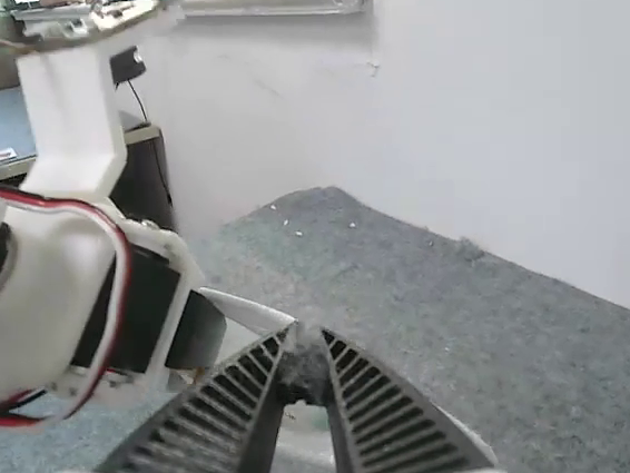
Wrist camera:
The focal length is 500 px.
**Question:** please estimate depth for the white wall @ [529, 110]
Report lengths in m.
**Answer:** 0.414 m

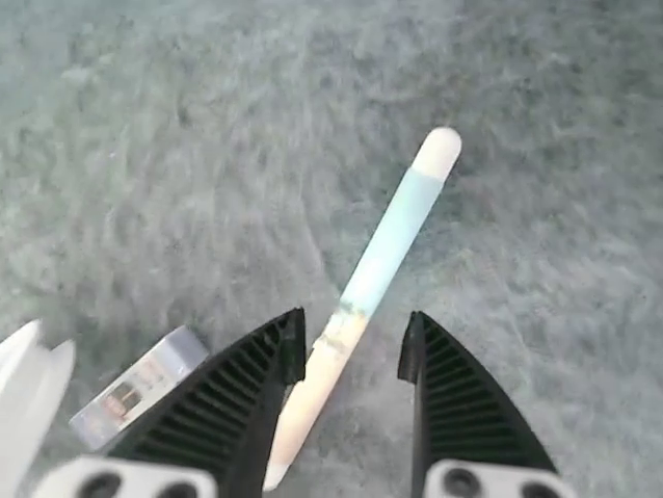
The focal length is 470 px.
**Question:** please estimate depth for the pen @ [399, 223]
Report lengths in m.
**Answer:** 0.151 m

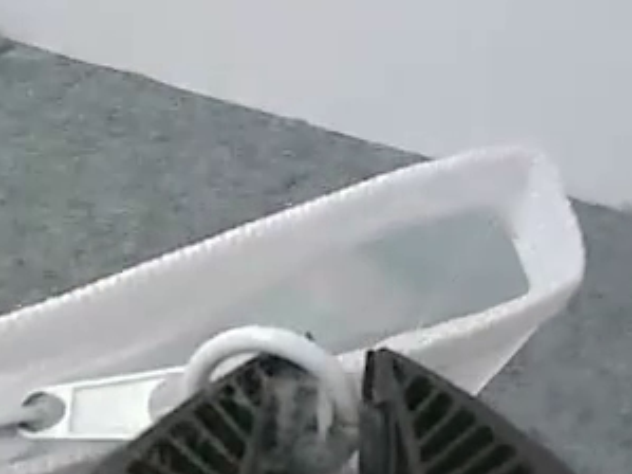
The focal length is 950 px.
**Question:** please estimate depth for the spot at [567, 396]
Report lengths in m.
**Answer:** 0.383 m

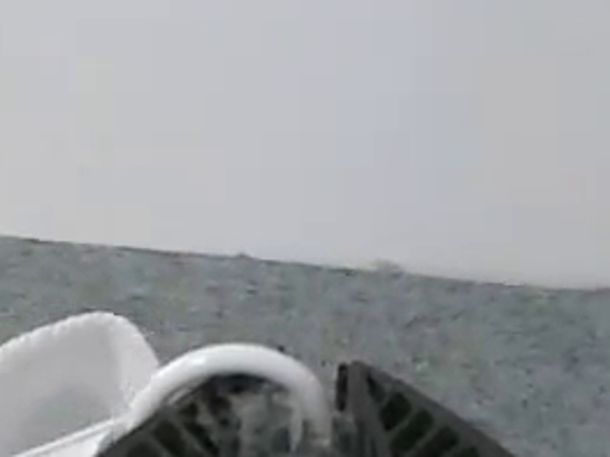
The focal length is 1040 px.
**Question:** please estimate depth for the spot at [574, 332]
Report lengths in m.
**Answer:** 0.426 m

